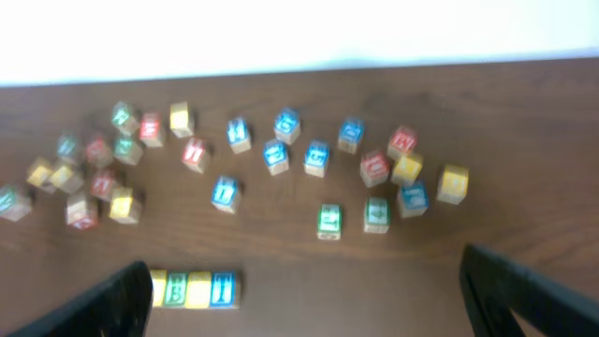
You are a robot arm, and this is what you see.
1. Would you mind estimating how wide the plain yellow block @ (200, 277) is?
~30 millimetres
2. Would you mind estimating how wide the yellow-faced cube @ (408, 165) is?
~34 millimetres
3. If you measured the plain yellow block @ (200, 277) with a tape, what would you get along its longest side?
~43 millimetres
